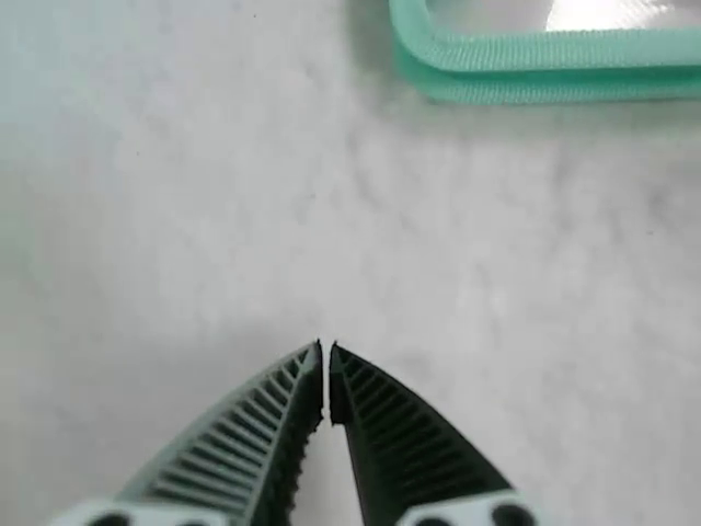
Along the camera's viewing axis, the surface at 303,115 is 0.225 metres out.
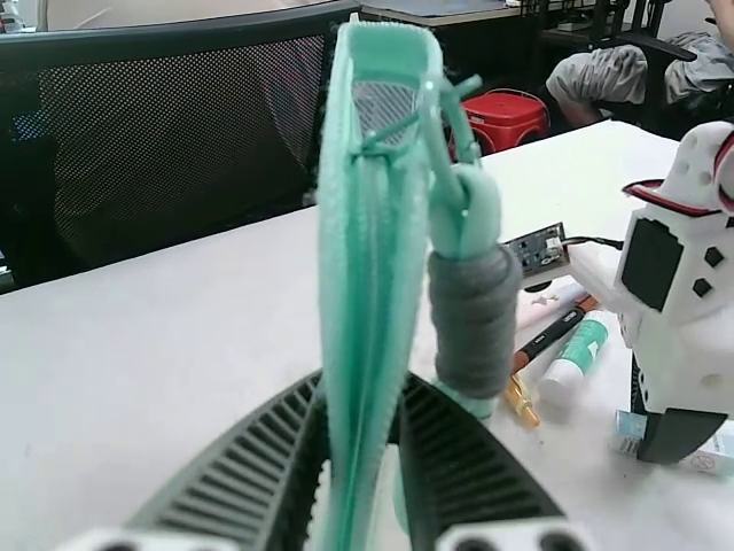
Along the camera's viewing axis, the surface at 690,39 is 1.533 metres out.
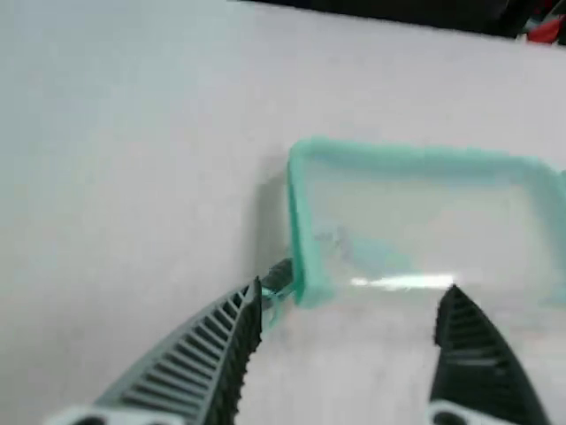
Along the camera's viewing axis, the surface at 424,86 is 0.375 metres out.
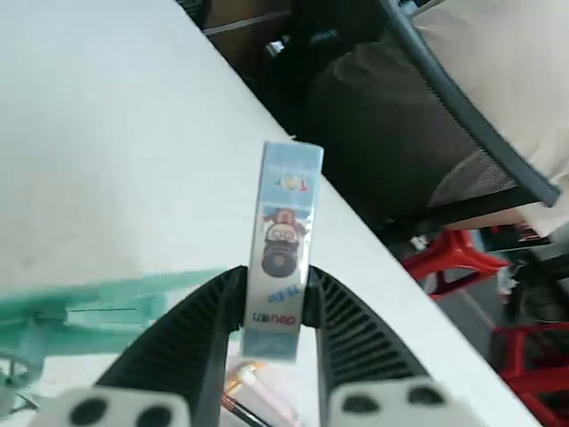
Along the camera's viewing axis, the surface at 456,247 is 1.223 metres out.
